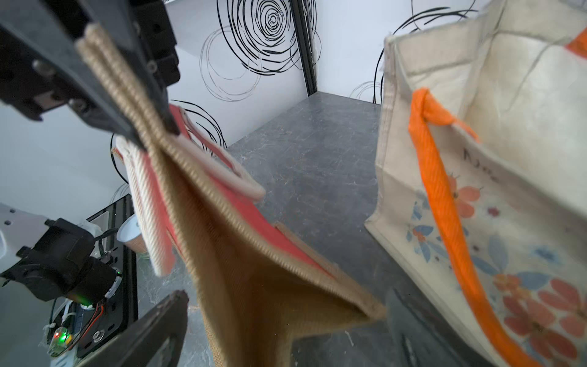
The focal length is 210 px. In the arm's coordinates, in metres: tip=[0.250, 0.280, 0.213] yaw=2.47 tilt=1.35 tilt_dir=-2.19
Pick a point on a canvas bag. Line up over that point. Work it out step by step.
Canvas bag: pixel (490, 249)
Where the gripper would land: below the image
Offset right in the image: about 0.163 m
Offset up in the image: about 0.067 m
Image right, in the arm's axes = (cos(yaw), sin(yaw)) = (cos(2.47), sin(2.47)) = (-0.783, 0.622)
Image up, in the arm's axes = (-sin(yaw), cos(yaw)) = (-0.622, -0.783)
Move = offset right * image right + offset up * image up = 0.163 * (-0.783, 0.622) + 0.067 * (-0.622, -0.783) = (-0.169, 0.049) m
Target = tip + move = (0.250, 0.280) + (-0.169, 0.049) = (0.081, 0.329) m
Length of the move = sqrt((-0.169)^2 + 0.049^2) = 0.176 m
Lined up already (within 0.02 m)? 0.176 >= 0.02, so no
